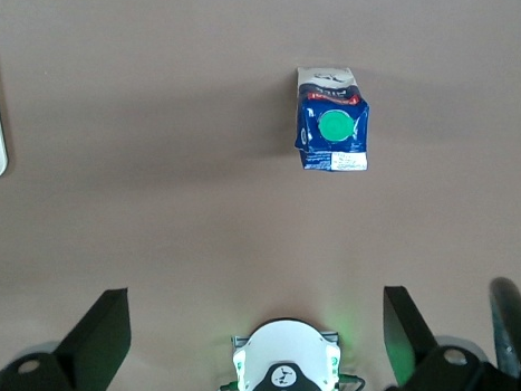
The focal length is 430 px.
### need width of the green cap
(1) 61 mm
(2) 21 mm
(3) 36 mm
(3) 36 mm

